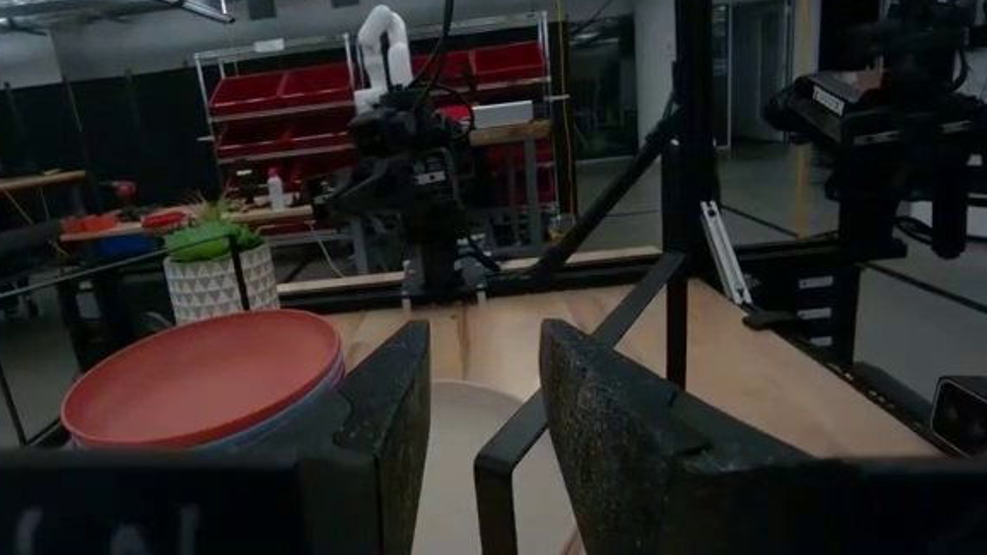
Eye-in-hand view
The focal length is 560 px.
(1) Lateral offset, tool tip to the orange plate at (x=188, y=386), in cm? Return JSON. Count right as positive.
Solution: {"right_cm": -21.4}
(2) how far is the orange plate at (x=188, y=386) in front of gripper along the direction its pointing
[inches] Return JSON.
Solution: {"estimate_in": 10.9}
